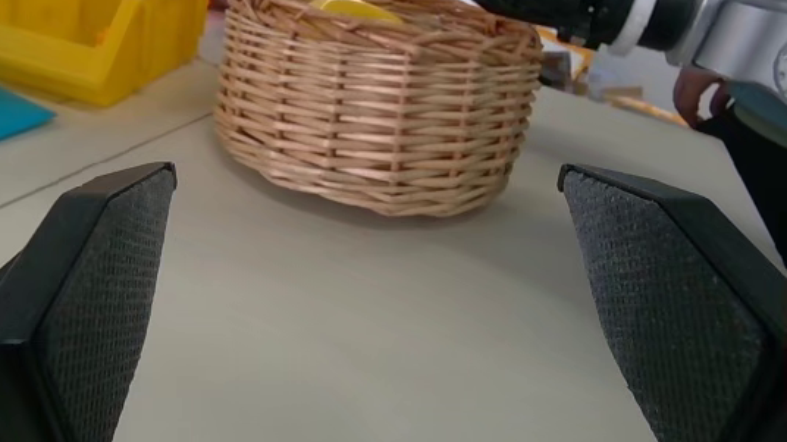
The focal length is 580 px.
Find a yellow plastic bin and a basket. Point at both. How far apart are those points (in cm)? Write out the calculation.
Yellow plastic bin: pixel (84, 22), depth ~ 50.5 cm
Basket: pixel (381, 116), depth ~ 29.0 cm
Offset in the image plane ~ 25.3 cm
Depth offset = 50.5 - 29.0 = 21.5 cm
Straight-line distance = sqrt(offset in the image plane**2 + depth offset**2) = sqrt(25.3**2 + 21.5**2) = 33.2 cm
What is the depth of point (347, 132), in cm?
29.5
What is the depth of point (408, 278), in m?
0.282
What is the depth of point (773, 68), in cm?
30.0
